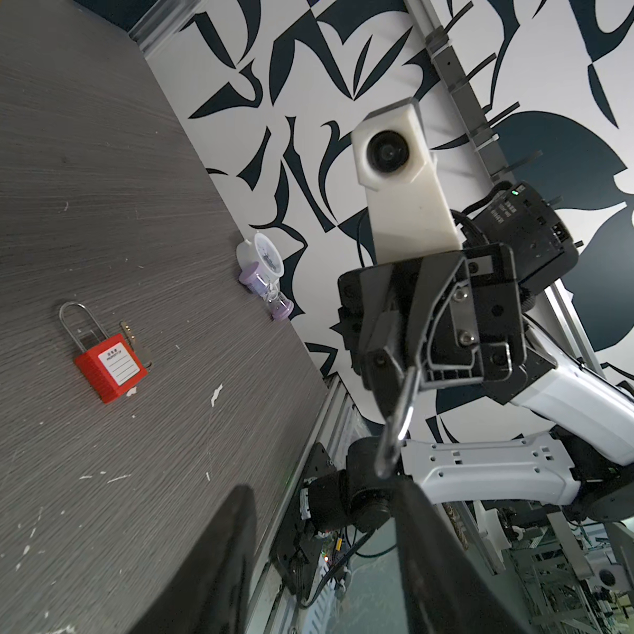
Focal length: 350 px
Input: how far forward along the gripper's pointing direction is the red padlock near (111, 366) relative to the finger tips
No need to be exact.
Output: 19 centimeters ahead.
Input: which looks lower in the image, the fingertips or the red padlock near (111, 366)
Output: The fingertips are lower in the image.
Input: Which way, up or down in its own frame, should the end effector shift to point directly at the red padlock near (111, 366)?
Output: Move the gripper down.
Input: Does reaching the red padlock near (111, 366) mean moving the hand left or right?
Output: Pretty sure it's left.
